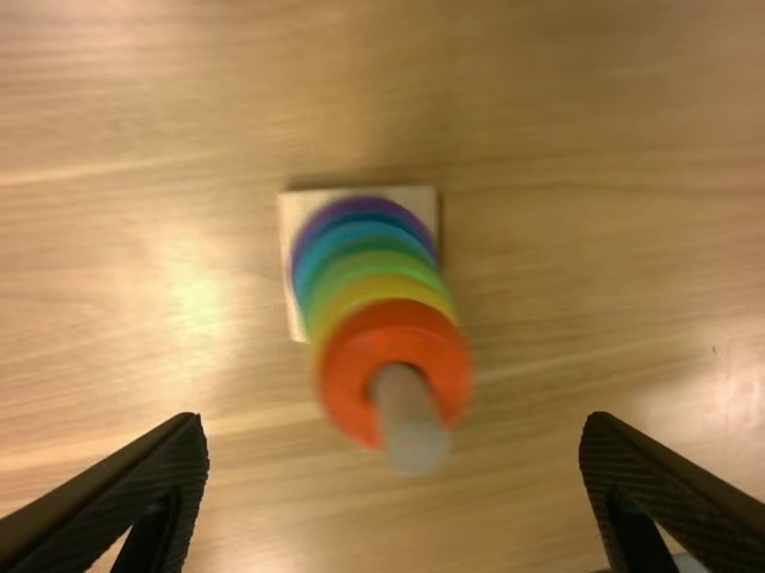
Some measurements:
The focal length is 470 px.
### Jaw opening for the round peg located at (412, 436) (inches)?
0.6in

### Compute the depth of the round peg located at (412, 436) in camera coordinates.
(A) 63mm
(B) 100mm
(B)

